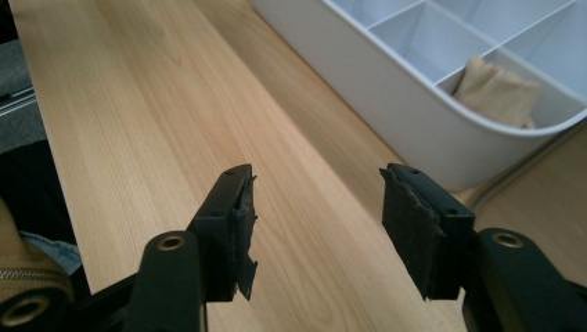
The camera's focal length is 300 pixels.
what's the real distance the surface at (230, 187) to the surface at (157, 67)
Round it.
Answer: Around 0.24 m
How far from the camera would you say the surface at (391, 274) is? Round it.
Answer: Around 0.18 m
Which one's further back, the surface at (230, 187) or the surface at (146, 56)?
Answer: The surface at (146, 56)
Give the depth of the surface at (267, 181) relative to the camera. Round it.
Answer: Around 0.22 m
